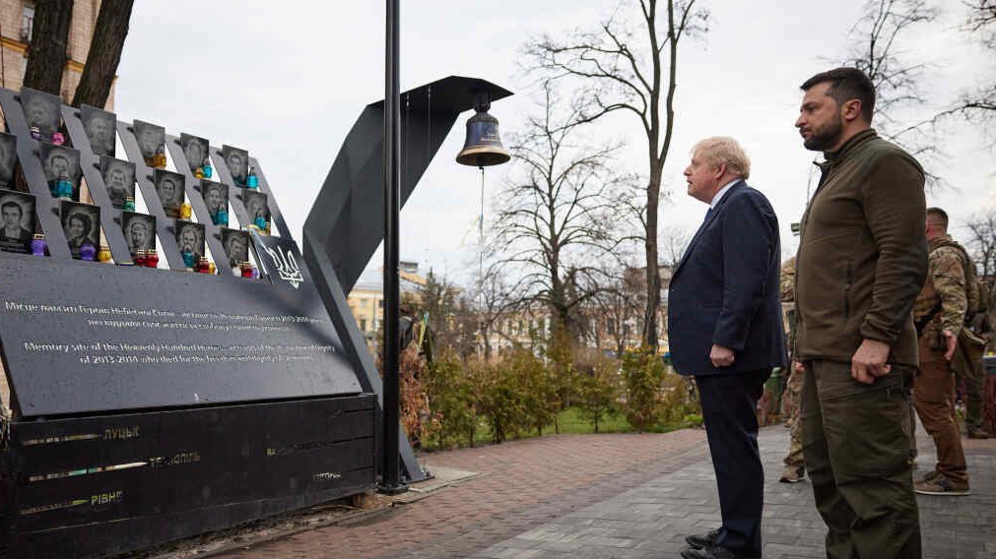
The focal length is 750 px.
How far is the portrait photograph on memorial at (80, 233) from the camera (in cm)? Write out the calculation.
Endpoints: (80, 202), (80, 259)
Real span ≈ 38.4 cm
Span in the image = 259 − 202 = 57 px
Depth = focal length × real span ÷ span in the image = 750 × 38.4 ÷ 57 = 505.3 cm
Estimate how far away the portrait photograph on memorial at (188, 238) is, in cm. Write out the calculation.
Endpoints: (196, 222), (196, 256)
Real span ≈ 26.5 cm
Span in the image = 256 − 222 = 34 px
Depth = focal length × real span ÷ span in the image = 750 × 26.5 ÷ 34 = 584.6 cm
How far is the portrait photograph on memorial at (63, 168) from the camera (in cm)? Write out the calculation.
Endpoints: (62, 145), (62, 197)
Real span ≈ 36.0 cm
Span in the image = 197 − 145 = 52 px
Depth = focal length × real span ÷ span in the image = 750 × 36.0 ÷ 52 = 519.2 cm
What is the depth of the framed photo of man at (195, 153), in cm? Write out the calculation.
Endpoints: (193, 135), (193, 174)
Real span ≈ 33.1 cm
Span in the image = 174 − 135 = 39 px
Depth = focal length × real span ÷ span in the image = 750 × 33.1 ÷ 39 = 636.5 cm
